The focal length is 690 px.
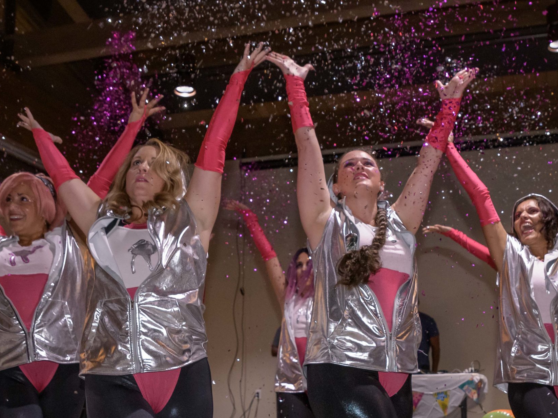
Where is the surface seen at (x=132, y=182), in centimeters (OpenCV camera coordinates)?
(-48, -9, 230)

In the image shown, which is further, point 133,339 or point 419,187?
point 419,187

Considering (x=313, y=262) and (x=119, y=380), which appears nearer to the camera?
(x=119, y=380)

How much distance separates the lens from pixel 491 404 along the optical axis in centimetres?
753

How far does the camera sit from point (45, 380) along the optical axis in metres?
2.81

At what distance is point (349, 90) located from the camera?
598cm

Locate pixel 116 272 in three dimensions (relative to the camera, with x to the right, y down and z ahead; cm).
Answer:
(-48, 19, 209)

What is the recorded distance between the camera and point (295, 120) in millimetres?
2441

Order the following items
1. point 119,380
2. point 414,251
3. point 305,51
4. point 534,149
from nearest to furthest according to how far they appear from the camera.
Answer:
point 119,380 < point 414,251 < point 305,51 < point 534,149

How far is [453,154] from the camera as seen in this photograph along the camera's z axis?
3.30 m

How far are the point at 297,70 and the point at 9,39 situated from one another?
4.03m

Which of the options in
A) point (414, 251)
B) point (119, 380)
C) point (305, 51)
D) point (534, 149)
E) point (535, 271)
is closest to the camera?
point (119, 380)

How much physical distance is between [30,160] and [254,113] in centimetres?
253

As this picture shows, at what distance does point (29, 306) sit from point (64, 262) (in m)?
0.23

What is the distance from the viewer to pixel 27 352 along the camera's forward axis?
9.19 ft

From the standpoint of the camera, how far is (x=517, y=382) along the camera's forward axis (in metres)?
2.92

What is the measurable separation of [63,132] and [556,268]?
190 inches

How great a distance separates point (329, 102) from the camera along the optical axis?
688 centimetres

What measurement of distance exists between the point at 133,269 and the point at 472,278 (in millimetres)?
6403

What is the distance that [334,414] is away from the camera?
6.75 ft

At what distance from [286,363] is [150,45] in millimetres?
2897

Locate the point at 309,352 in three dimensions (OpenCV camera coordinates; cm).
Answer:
(10, 46, 222)

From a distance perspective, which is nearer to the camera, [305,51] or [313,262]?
[313,262]
